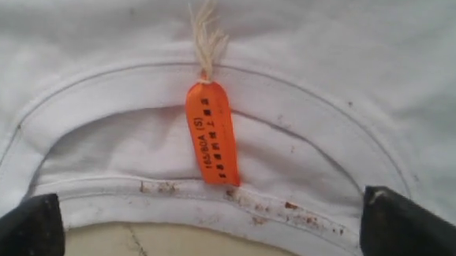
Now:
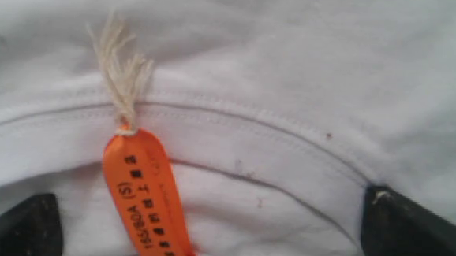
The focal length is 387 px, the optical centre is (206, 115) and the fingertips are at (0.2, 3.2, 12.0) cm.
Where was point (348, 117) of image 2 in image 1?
[365, 91]
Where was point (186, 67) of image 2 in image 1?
[251, 43]
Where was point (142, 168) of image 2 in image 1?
[212, 109]
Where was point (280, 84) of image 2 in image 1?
[317, 62]
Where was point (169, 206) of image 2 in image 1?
[226, 141]
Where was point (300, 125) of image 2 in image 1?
[329, 94]
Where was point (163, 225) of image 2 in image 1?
[221, 153]
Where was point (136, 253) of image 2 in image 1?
[197, 175]
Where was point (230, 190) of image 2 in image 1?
[272, 137]
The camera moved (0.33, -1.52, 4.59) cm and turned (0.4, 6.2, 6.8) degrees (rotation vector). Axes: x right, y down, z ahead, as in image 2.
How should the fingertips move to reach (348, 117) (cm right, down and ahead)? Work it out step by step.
Same point in image 1: (365, 91)
Lens distortion: small
Corrected for the turn = (365, 91) rotated by (-0.4, -6.2, -6.8) degrees = (314, 79)
Shift in y = 79 − 117 = -38 px
Pixels from centre = 79 − 115 = -36 px
Depth = (focal length × move down − pixels from centre × move ahead) ÷ shift = (387 × (-1.52) − (-36) × 4.59) ÷ (-38) = (-588.24 − (-165.24)) ÷ (-38) = -423 ÷ (-38) = 11.1 cm
Right of the camera = (x − centre x) × depth ÷ focal length = (348 − 206) × 11.1 ÷ 387 = 4.1 cm
Down from the camera = (y − centre y) × depth ÷ focal length = (117 − 115) × 11.1 ÷ 387 = 0.1 cm
Offset = (right, down, depth) − fingertips = (4.1, 0.1, 11.1) − (0.2, 3.2, 12.0) = (3.9, -3.1, -0.9) cm
Would the fingertips close on that exact spot? no
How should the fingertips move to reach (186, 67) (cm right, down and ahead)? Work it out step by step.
Same point in image 1: (251, 43)
Lens distortion: small
Corrected for the turn = (251, 43) rotated by (-0.4, -6.2, -6.8) degrees = (200, 44)
Shift in y = 44 − 67 = -23 px
Pixels from centre = 44 − 115 = -71 px
Depth = (focal length × move down − pixels from centre × move ahead) ÷ shift = (387 × (-1.52) − (-71) × 4.59) ÷ (-23) = (-588.24 − (-325.89)) ÷ (-23) = -262.35 ÷ (-23) = 11.4 cm
Right of the camera = (x − centre x) × depth ÷ focal length = (186 − 206) × 11.4 ÷ 387 = -0.6 cm
Down from the camera = (y − centre y) × depth ÷ focal length = (67 − 115) × 11.4 ÷ 387 = -1.4 cm
Offset = (right, down, depth) − fingertips = (-0.6, -1.4, 11.4) − (0.2, 3.2, 12.0) = (-0.8, -4.6, -0.6) cm
Would the fingertips close on that exact spot? no
